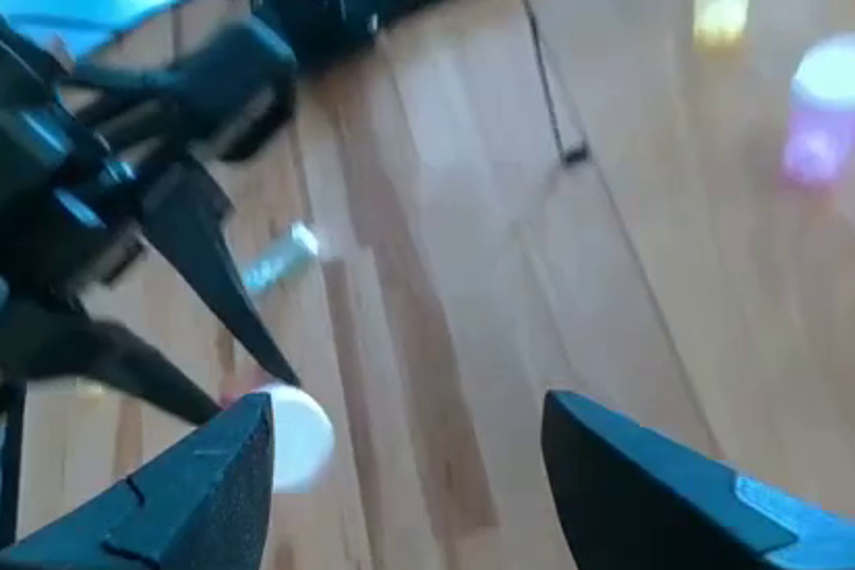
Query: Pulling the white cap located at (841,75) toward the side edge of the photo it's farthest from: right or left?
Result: left
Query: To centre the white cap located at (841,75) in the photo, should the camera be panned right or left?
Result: right
